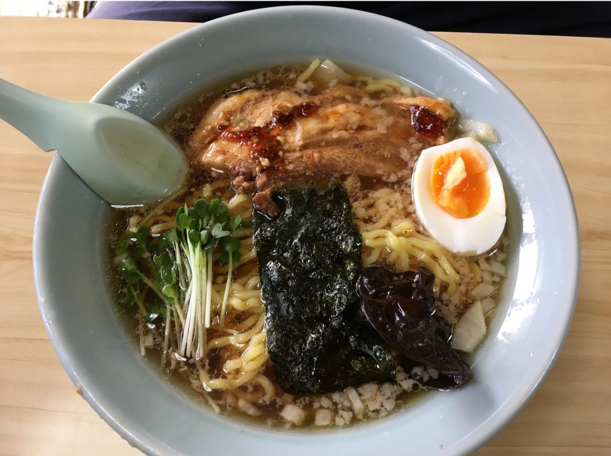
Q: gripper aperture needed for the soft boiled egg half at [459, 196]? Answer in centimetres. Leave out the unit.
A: 4.5
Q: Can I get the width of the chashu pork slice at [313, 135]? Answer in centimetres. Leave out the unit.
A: 3.4
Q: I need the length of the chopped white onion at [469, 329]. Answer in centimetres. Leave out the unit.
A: 1.9
